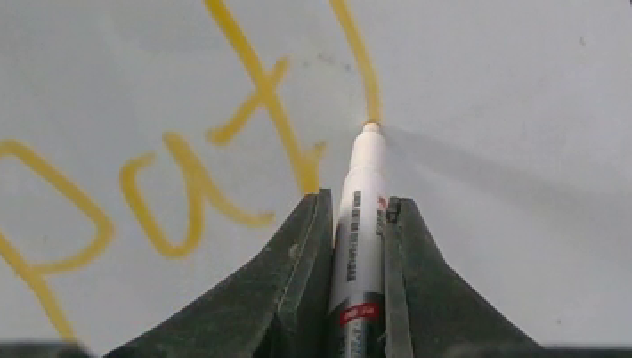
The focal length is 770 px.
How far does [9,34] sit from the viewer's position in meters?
0.160

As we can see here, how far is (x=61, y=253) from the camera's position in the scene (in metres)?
0.194

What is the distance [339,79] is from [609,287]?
111 millimetres

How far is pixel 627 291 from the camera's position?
22.6 centimetres

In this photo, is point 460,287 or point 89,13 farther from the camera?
point 89,13

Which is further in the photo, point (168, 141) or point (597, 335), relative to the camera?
point (597, 335)

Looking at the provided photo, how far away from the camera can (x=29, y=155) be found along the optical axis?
0.581 ft

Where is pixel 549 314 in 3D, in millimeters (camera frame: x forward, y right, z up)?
(227, 69, -40)

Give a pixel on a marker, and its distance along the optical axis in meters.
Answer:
(360, 184), 0.146 meters

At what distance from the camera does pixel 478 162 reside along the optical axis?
19.2cm

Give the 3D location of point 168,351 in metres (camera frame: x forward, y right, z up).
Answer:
(0.080, -0.014, -0.017)

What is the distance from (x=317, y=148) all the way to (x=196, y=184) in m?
0.030

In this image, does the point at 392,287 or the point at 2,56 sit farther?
the point at 2,56

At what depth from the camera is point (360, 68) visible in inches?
6.82

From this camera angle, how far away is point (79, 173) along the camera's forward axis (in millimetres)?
181

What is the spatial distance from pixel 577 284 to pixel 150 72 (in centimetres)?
13.5

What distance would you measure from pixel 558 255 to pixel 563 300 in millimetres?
18

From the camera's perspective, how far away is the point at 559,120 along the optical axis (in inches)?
7.37
